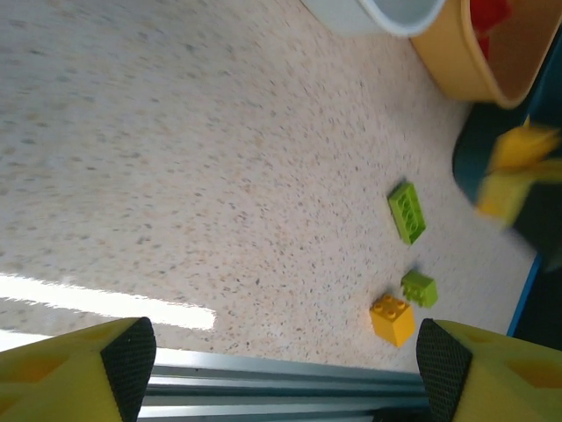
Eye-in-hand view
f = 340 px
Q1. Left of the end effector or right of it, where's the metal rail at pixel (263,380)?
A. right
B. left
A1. B

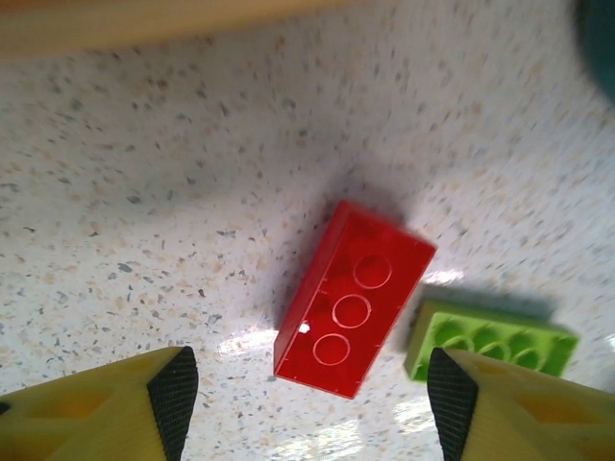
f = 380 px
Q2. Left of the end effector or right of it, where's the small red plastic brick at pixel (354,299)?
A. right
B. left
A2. A

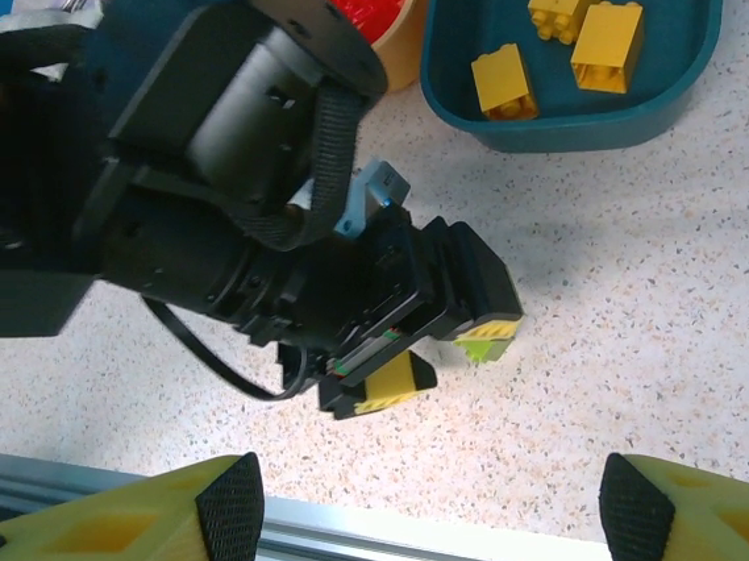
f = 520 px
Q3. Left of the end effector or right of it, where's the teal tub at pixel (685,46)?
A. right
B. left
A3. A

